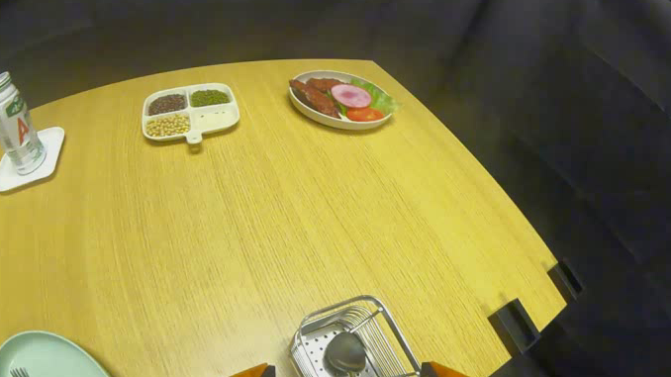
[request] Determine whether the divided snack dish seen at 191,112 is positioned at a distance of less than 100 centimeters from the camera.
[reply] Yes
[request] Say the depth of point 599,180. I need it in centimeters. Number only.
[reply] 53
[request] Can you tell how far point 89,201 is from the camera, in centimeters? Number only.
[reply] 33
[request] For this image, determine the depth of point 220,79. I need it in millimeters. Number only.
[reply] 610
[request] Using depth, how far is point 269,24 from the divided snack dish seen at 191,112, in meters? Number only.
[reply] 0.32
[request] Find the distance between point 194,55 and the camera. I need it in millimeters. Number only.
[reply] 599
